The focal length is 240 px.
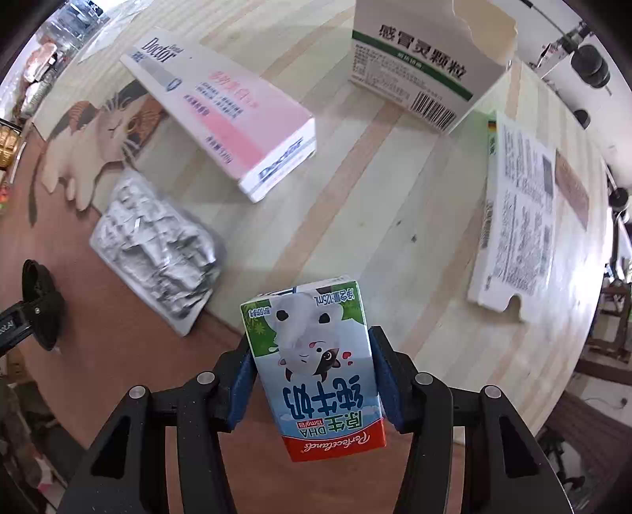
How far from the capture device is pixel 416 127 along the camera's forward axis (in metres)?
0.134

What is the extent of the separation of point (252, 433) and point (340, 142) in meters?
0.200

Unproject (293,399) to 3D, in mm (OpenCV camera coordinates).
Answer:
(-8, 55, 90)

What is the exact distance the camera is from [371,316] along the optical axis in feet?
0.444

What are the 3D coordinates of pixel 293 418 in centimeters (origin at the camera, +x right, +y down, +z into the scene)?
(-0.9, 6.5, 8.9)

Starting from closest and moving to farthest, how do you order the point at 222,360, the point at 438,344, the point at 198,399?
1. the point at 198,399
2. the point at 222,360
3. the point at 438,344

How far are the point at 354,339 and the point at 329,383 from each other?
21mm

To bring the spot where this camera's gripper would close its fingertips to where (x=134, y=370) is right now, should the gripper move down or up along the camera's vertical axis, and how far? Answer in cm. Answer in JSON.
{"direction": "down", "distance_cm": 4.4}

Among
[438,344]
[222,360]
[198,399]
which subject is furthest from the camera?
[438,344]

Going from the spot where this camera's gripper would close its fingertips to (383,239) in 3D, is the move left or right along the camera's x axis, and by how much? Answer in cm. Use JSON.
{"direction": "right", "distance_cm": 3.9}

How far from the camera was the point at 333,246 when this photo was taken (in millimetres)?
137

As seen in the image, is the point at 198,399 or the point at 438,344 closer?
the point at 198,399

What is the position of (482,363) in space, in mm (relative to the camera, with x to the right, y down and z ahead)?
(119, 68, 131)

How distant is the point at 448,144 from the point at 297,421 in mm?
186

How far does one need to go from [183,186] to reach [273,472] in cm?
22.0

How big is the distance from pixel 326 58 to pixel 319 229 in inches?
5.39

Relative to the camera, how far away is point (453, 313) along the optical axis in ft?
0.434

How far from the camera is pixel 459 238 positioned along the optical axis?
133mm

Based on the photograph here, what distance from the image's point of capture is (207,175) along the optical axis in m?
0.140

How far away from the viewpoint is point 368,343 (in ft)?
0.298

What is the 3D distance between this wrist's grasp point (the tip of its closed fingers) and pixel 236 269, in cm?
6.0

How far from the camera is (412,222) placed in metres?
0.134

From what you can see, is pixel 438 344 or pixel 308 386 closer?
pixel 308 386

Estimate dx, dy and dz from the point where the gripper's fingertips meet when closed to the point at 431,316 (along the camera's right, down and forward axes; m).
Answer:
(0.071, -0.007, 0.004)

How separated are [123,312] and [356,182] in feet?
0.614

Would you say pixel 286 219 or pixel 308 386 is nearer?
pixel 308 386

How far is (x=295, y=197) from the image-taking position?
5.43 inches
